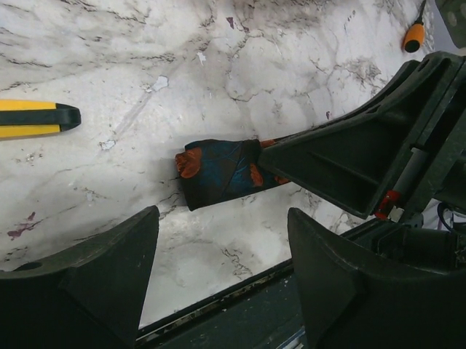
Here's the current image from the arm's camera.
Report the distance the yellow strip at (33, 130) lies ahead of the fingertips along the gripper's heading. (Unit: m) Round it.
Close to 0.02 m.
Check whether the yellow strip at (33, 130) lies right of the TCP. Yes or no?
no
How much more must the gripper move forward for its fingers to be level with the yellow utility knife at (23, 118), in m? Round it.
I'd say 0.02 m.
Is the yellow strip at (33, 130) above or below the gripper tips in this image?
The yellow strip at (33, 130) appears above the gripper tips in the image.
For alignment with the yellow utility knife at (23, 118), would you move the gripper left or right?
That's left.
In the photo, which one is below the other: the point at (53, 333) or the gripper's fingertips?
In the photo, the point at (53, 333) is below the gripper's fingertips.
